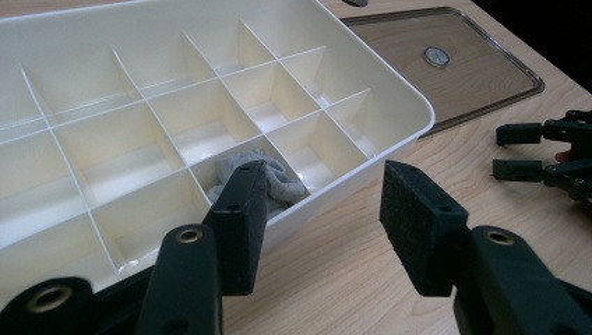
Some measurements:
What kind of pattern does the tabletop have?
Light wood grain
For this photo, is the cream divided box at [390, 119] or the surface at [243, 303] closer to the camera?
The surface at [243, 303] is nearer.
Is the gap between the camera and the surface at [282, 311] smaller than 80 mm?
no
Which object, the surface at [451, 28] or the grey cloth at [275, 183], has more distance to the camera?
The surface at [451, 28], it's more distant.
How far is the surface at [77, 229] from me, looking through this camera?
About 169 mm from the camera.
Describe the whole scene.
A cream plastic box divided into many compartments sits on a light wooden surface, with a crumpled grey cloth in one compartment. A clear, rounded-corner lid-like item lies behind it. Dark gripper jaws reach in from the bottom, and another dark gripper is visible at the right edge.
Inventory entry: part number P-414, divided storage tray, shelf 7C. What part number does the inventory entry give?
The part number given is P-414.
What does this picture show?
It shows dark gripper jaws beside a cream divided box that has a crumpled grey cloth in one of its compartments.
